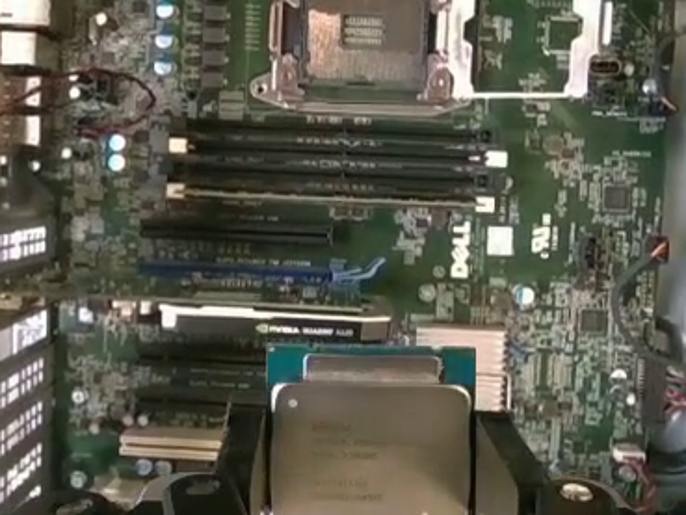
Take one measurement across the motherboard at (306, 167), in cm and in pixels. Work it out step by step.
True size ≈ 28.9 cm
Edge pixels: (48, 162), (662, 174)
Size in pixels = √((662 - 48)² + (174 - 162)²) = 614 px
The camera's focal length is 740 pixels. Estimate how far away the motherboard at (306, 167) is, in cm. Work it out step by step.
Distance = focal length × true size / size in pixels = 740 × 28.9 / 614 = 34.8 cm
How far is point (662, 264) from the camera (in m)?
0.34
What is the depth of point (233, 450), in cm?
13.6
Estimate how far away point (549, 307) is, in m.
0.35
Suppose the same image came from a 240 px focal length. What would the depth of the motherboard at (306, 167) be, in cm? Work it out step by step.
Distance = focal length × true size / size in pixels = 240 × 28.9 / 614 = 11.3 cm
